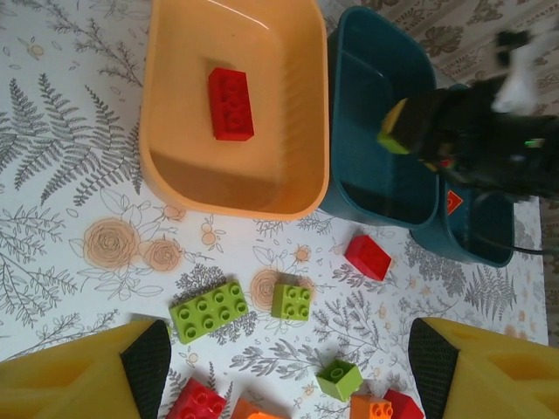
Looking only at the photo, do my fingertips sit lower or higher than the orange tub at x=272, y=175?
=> lower
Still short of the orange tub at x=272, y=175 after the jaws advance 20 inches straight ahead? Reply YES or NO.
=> NO
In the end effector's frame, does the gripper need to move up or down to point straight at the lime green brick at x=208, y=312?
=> down
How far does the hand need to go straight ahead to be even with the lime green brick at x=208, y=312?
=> about 15.3 centimetres
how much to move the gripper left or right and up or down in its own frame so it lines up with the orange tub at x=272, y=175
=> left: 1.3 centimetres; down: 4.9 centimetres
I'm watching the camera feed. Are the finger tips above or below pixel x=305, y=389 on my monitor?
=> above
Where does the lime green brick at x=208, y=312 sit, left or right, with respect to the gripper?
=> left
